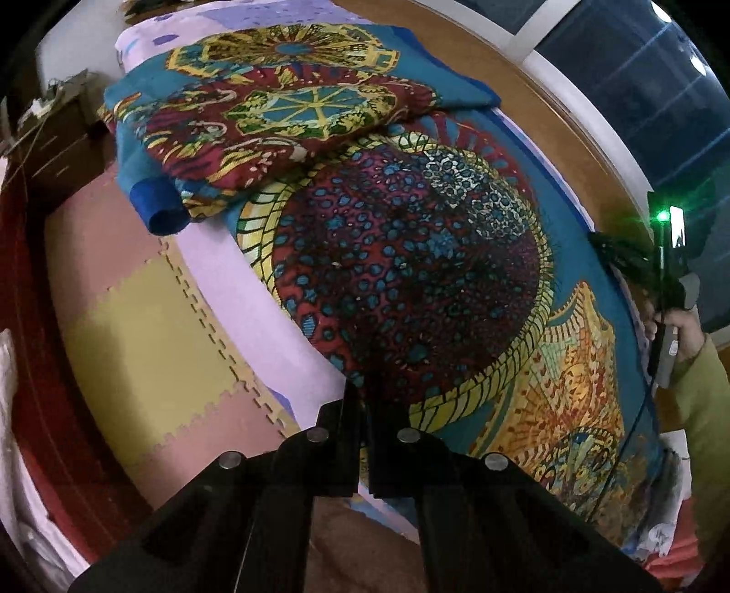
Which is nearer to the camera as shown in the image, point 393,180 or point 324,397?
point 324,397

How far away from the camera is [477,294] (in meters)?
0.169

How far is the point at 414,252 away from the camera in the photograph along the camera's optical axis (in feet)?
0.518

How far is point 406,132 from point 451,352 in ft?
0.568

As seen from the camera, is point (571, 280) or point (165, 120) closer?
point (165, 120)

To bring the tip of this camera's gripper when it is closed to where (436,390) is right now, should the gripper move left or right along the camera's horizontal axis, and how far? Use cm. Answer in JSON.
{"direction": "right", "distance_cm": 3.8}

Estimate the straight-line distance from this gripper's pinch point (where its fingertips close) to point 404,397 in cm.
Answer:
2.2

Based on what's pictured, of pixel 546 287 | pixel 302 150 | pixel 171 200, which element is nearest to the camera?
pixel 171 200

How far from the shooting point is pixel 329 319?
0.115 meters

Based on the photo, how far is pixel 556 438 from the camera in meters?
0.159

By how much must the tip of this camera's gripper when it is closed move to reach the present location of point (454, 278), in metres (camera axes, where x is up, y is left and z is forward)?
(0.052, -0.056, 0.035)

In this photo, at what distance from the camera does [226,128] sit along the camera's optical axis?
4.61 inches

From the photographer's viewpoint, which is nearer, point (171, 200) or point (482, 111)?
point (171, 200)

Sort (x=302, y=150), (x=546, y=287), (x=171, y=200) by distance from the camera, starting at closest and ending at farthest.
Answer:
(x=171, y=200) < (x=302, y=150) < (x=546, y=287)

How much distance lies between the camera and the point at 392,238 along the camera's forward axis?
155mm

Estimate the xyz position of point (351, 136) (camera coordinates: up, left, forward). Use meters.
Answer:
(0.111, 0.008, 0.161)

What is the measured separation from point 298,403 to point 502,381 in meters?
0.121

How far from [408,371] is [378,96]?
195mm

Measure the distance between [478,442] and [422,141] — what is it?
222mm

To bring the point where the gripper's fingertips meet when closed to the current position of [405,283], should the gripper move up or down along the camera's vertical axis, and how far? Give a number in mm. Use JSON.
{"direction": "up", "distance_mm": 47}

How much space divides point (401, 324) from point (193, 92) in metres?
0.195

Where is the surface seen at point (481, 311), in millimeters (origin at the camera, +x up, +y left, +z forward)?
(-4, -74, 166)

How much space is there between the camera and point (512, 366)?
0.162 meters

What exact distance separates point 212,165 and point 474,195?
0.187m

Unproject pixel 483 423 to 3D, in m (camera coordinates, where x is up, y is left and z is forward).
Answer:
(-0.069, -0.070, 0.144)

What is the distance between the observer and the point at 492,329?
0.164 m

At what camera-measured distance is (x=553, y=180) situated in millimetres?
271
